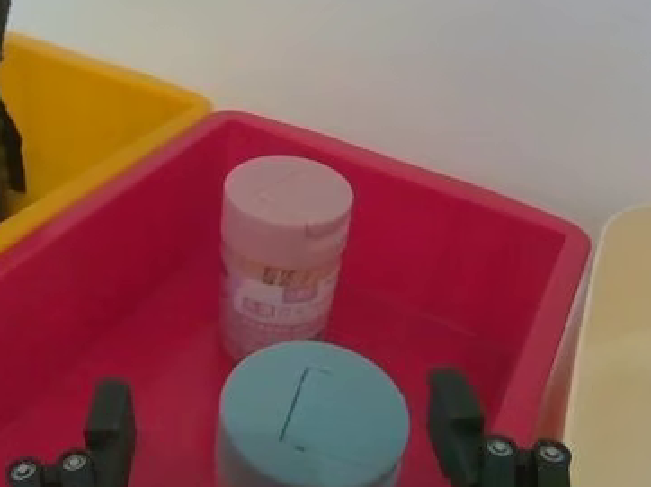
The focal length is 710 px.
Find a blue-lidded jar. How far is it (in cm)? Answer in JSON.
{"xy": [312, 432], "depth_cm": 17.7}
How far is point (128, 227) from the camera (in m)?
0.29
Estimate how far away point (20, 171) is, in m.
0.37
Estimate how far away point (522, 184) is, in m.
0.39
